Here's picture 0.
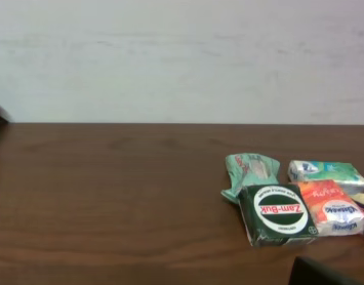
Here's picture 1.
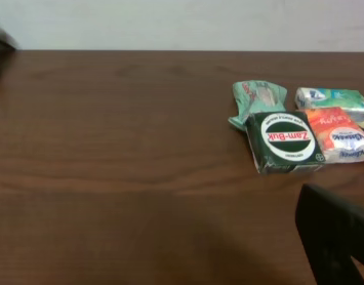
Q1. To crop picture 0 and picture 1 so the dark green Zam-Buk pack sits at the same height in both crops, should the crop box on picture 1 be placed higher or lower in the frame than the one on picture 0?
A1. Higher.

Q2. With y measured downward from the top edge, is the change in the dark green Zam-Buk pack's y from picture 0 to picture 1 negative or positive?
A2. Negative.

